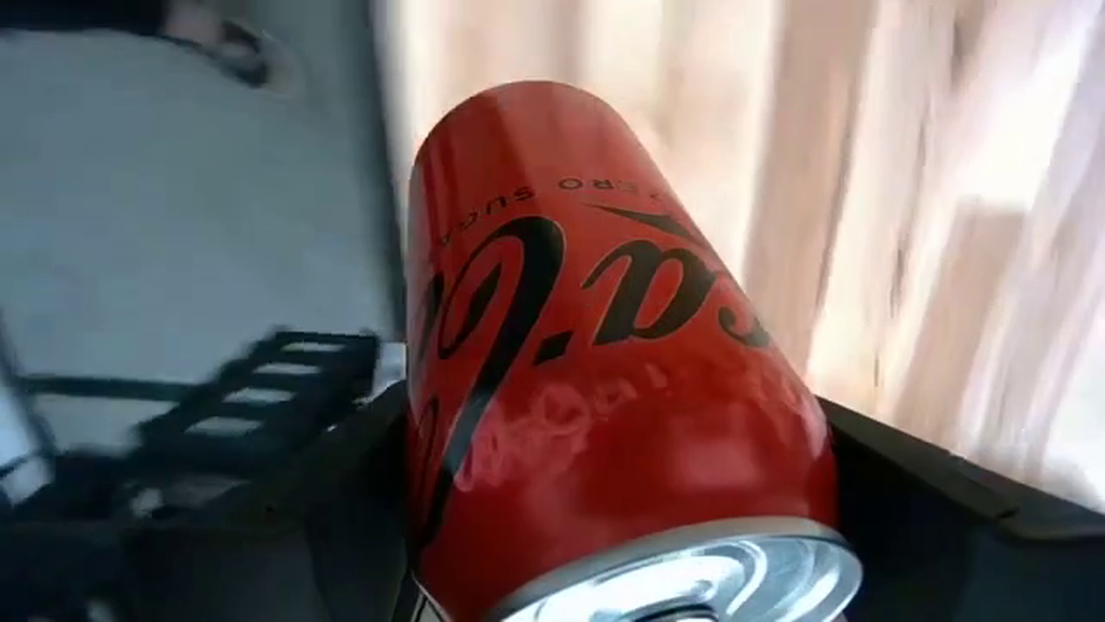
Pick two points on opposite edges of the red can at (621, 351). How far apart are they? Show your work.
Physical size ≈ 5.8 cm
Edge pixels: (408, 351), (779, 351)
Size in the image = 779 − 408 = 371 px
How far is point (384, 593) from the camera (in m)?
0.08
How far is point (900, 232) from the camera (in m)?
0.28
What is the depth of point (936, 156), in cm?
27.0
